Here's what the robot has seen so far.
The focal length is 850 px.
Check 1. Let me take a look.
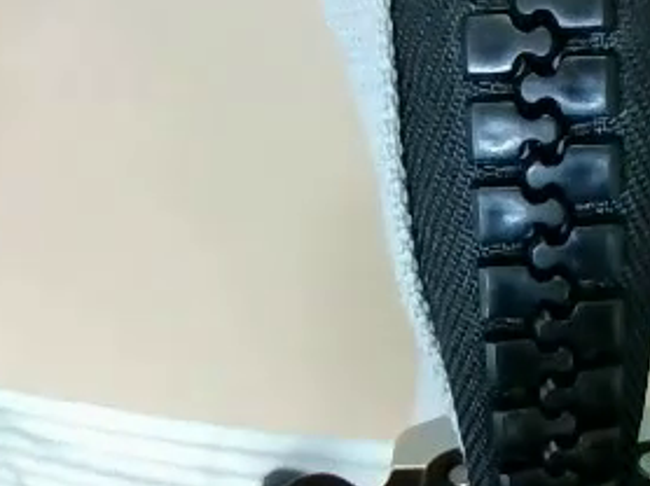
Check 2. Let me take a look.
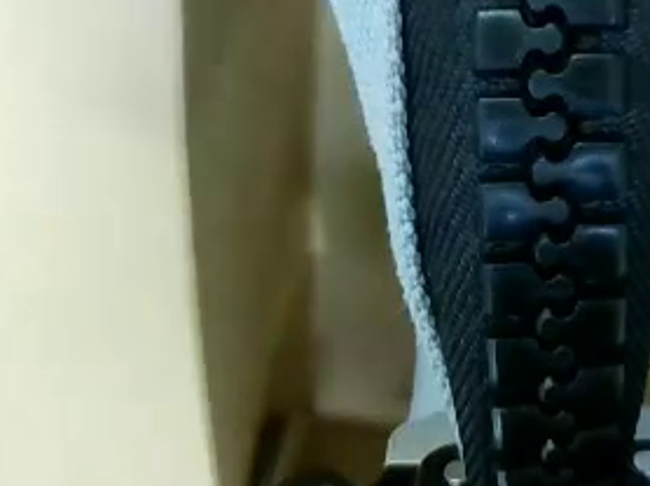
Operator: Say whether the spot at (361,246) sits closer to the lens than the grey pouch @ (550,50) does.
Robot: No
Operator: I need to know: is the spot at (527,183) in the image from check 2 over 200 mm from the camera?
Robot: No
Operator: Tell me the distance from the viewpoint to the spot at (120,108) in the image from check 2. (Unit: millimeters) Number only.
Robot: 158
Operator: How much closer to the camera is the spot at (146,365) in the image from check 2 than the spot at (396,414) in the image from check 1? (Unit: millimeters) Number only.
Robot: 224
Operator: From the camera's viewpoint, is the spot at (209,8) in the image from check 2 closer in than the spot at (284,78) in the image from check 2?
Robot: Yes
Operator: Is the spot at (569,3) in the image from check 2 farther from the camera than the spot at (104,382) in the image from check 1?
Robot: No
